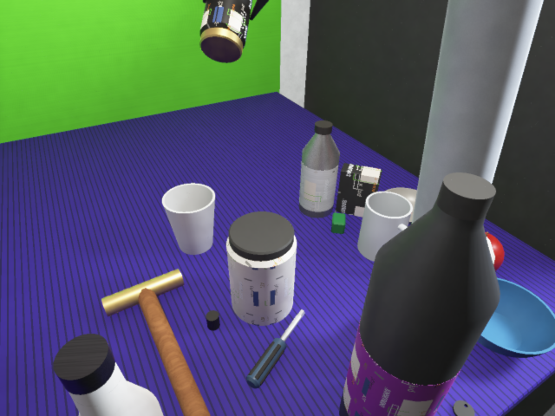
Distance between the spot at (217,314) and the box near (356,188) please
Use m.
=> 0.337 m.
I want to know how far the bottle near (424,306) is from the hammer near (162,336). Use m.
=> 0.341 m.
Is the box near (356,188) set back farther from the camera than the hammer near (162,336)? Return a boolean.
=> True
I'd like to know which is nearer the camera: the spot at (136,165) or the bottle near (424,306).
=> The bottle near (424,306).
